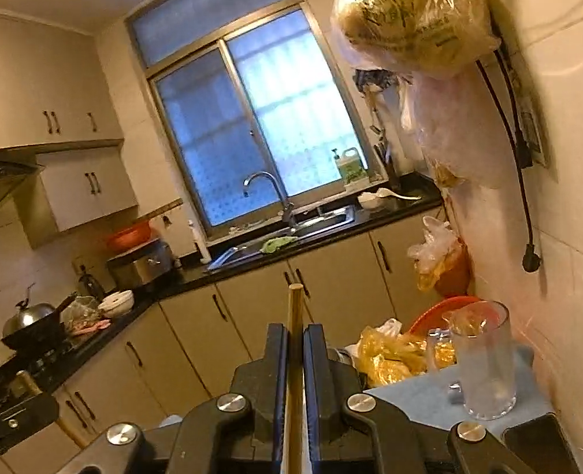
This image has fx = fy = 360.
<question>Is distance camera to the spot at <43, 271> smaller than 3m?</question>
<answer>Yes</answer>
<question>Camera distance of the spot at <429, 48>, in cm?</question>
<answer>Around 40.8cm</answer>
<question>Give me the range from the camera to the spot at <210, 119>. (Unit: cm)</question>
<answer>Around 212.0cm</answer>
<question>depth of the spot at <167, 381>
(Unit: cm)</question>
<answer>Around 152.3cm</answer>
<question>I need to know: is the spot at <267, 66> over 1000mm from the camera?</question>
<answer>Yes</answer>
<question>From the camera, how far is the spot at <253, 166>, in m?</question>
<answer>Around 2.135m</answer>
